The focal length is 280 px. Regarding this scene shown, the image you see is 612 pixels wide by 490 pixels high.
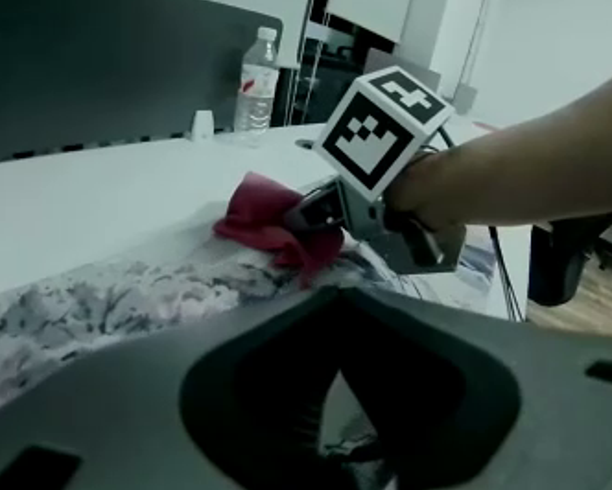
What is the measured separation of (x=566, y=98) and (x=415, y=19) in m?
1.738

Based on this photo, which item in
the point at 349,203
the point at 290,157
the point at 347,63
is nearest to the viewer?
the point at 349,203

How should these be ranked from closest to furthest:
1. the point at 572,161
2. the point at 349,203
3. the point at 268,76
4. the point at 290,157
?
the point at 572,161 → the point at 349,203 → the point at 268,76 → the point at 290,157

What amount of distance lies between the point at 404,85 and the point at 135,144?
0.457 meters

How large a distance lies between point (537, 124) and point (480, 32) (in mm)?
2616

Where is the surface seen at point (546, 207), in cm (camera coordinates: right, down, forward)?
(15.8, -1.5, 14.7)

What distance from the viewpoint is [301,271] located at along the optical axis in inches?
11.35

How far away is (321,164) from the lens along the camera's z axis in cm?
51.3

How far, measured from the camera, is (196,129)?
1.551 feet

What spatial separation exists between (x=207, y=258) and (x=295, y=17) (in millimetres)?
783

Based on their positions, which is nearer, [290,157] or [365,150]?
[365,150]

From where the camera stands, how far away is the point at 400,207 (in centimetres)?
21.3

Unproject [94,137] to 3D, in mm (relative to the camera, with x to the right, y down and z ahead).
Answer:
(-334, -143, 363)

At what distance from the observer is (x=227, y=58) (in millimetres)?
422

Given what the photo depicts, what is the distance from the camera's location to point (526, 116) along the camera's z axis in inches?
72.80

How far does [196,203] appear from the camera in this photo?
1.127ft

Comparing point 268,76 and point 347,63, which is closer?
point 268,76

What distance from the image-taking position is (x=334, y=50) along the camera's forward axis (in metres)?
1.105

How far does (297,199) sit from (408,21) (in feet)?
5.044

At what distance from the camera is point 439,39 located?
44.77 inches

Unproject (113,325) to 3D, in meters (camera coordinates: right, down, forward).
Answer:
(-0.145, 0.068, 0.203)

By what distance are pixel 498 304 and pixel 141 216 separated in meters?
0.417

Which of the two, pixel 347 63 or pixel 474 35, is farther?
pixel 474 35
